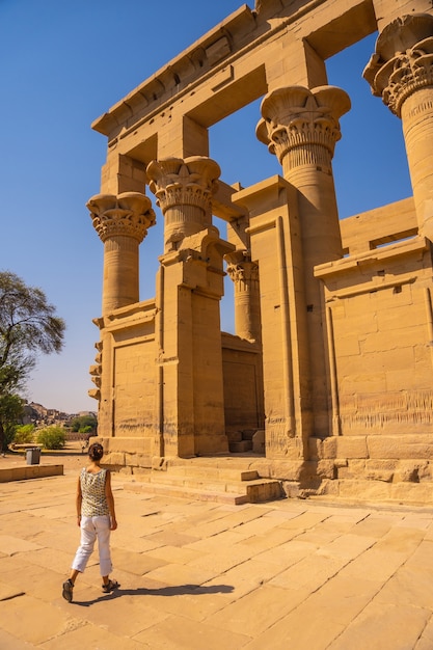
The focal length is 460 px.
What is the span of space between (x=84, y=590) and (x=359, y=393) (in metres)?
5.58

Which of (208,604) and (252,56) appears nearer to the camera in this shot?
(208,604)

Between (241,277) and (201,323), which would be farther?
(241,277)

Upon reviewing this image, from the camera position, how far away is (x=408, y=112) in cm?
849

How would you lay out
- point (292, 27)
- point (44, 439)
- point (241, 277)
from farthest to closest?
point (44, 439), point (241, 277), point (292, 27)

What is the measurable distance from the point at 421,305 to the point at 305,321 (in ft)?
6.91

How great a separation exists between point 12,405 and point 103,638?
25310 millimetres

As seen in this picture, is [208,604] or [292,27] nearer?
[208,604]

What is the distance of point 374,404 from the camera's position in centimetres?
766

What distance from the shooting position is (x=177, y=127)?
44.4ft

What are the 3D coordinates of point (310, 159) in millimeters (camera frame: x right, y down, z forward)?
(1928, -3379, 9438)

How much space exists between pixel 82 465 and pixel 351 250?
12.5 m

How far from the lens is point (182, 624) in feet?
9.65

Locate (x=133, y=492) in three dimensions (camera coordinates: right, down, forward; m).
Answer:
(-1.51, 3.04, 8.38)

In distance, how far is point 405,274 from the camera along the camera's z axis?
24.7 ft

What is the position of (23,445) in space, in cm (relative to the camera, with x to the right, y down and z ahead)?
(-1213, 760, 2905)

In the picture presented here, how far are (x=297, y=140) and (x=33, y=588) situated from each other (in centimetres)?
885

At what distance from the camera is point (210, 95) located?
12.9 m

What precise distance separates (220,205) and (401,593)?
558 inches

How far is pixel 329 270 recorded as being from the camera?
330 inches

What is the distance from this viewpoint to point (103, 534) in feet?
12.0

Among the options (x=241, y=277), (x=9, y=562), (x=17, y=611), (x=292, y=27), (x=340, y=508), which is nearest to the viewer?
(x=17, y=611)

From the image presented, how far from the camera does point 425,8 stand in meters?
8.95
